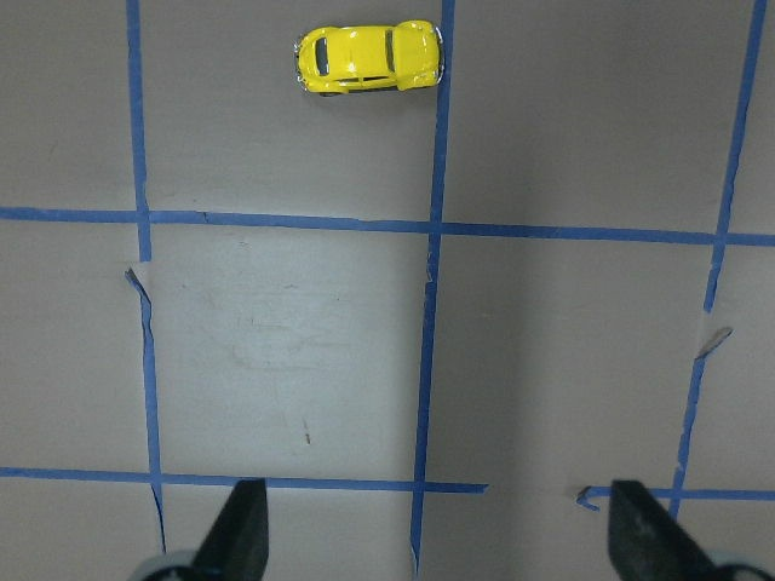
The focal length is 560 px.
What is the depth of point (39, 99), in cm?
44.1
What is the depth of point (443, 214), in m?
0.466
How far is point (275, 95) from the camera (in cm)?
44.4
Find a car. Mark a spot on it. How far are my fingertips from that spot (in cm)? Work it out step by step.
Where the fingertips would meet: at (434, 494), depth ≈ 16.0 cm
Car: at (351, 59), depth ≈ 41.2 cm
Ahead = object depth - fingertip depth = 41.2 - 16.0 = 25.2 cm
Right of the fingertips ≈ -4.1 cm
Down from the fingertips ≈ -22.8 cm
Straight-line distance = √(ahead² + right² + down²) = √(25.2² + (-4.1)² + (-22.8)²) = 34.2 cm
